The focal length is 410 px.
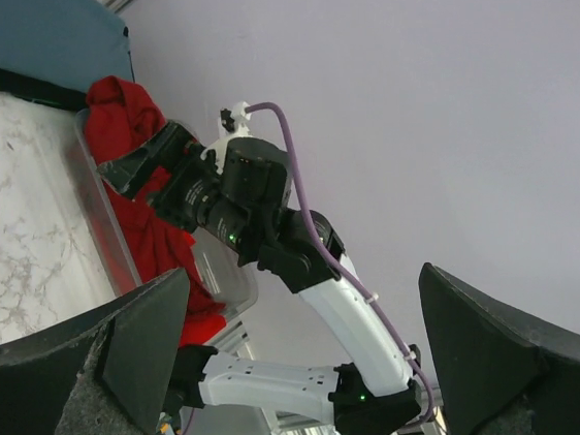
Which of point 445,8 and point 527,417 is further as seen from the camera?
point 445,8

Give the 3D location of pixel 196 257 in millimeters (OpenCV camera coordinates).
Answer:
(-203, 88, 887)

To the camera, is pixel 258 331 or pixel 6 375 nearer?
pixel 6 375

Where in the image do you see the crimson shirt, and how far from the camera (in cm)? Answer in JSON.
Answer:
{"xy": [125, 123], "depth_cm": 68.8}

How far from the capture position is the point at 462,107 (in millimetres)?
694

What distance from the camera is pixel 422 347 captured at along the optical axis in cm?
78.9

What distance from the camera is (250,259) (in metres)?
0.434

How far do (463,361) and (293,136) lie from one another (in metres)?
0.746

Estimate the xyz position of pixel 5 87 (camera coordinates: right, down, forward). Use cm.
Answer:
(-43.8, -20.0, 63.9)

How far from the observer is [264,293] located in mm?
902

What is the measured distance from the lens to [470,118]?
2.271ft

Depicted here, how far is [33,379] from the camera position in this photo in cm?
6.7

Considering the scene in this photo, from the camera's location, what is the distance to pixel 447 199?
72.8 cm

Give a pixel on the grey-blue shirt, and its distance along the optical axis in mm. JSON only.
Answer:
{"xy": [42, 30], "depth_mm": 654}

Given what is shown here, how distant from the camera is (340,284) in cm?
42.7

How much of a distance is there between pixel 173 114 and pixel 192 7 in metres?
0.225

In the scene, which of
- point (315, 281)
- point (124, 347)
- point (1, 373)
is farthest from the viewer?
point (315, 281)

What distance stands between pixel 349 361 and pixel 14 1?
85.9cm

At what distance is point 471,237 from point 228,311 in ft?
1.619
